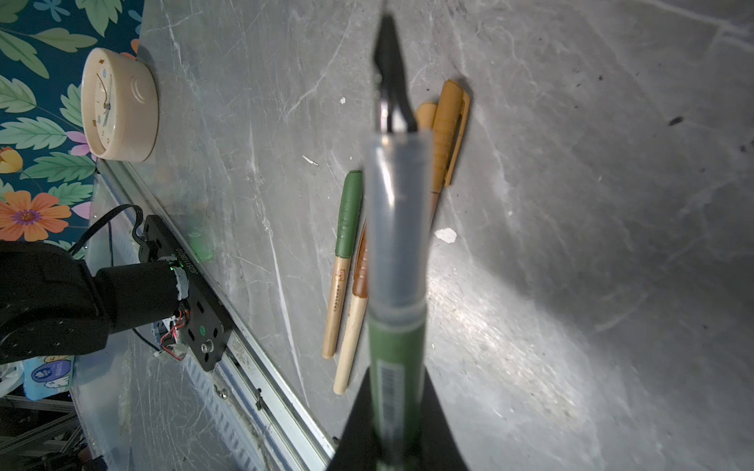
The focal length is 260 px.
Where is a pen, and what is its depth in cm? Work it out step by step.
Pixel: (352, 185)
Endpoints: (329, 358), (355, 170)
Size in pixels = √((355 - 329)² + (358 - 170)²) = 190 px
True size ≈ 13.6 cm
Depth = focal length · true size / size in pixels = 260 · 13.6 / 190 = 18.6 cm
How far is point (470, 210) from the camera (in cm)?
15.5
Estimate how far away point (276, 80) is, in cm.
22.8
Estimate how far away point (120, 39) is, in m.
0.390
